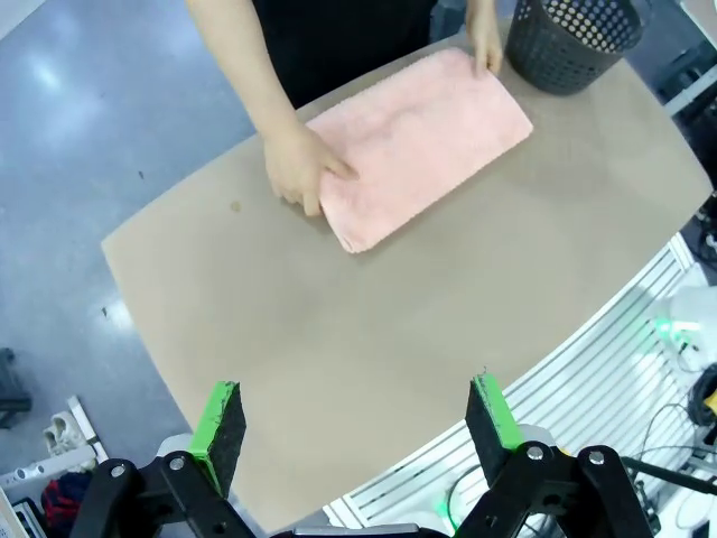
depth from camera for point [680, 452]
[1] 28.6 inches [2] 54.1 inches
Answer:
[1] 28.6 inches
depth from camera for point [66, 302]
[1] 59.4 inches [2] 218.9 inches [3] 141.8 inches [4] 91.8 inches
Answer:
[1] 59.4 inches
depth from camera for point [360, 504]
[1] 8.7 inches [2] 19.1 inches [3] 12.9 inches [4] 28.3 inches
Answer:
[4] 28.3 inches
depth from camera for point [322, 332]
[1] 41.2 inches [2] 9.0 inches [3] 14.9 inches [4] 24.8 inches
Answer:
[4] 24.8 inches
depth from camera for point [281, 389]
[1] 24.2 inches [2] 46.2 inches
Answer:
[1] 24.2 inches
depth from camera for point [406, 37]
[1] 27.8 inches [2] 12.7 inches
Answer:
[1] 27.8 inches
